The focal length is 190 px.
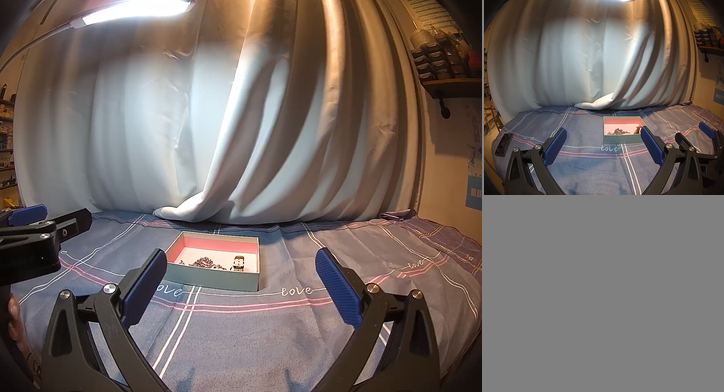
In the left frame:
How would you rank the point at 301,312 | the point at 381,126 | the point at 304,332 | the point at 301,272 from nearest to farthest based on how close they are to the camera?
the point at 304,332, the point at 301,312, the point at 301,272, the point at 381,126

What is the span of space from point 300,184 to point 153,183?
0.498 m

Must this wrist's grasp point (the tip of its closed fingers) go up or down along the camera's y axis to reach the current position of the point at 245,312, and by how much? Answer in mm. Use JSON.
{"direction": "down", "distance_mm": 159}

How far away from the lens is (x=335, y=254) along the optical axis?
0.427 meters

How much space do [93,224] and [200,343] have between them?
626 mm

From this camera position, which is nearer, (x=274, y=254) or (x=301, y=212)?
(x=274, y=254)

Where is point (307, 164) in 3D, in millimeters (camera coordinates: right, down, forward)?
(195, -89, 513)

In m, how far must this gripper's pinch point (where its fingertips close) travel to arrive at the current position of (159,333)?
0.215

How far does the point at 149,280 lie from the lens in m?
0.085

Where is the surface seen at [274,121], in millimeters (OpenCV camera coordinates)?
(85, -182, 433)

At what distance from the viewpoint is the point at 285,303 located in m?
0.282

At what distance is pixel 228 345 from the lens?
0.639ft

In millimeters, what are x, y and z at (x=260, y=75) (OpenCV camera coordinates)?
(48, -285, 374)

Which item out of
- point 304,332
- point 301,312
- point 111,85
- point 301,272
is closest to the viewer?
point 304,332

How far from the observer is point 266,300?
0.973 feet

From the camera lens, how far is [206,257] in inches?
17.33

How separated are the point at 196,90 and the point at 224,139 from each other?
0.195 meters

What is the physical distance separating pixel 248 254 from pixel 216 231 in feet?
0.556

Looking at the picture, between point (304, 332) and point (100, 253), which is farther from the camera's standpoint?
point (100, 253)

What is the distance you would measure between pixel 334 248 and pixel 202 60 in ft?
2.162

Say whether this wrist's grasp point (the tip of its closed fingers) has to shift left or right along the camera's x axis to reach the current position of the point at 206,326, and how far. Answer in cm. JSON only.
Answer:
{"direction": "left", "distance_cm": 5.2}

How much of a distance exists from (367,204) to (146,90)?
940mm

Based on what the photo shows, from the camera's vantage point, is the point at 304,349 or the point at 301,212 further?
the point at 301,212

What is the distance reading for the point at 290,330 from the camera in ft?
0.718

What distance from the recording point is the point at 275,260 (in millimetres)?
424

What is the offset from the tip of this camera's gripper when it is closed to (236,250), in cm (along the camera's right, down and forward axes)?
(-1.1, 10.7, 34.3)

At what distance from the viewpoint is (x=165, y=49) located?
432 mm
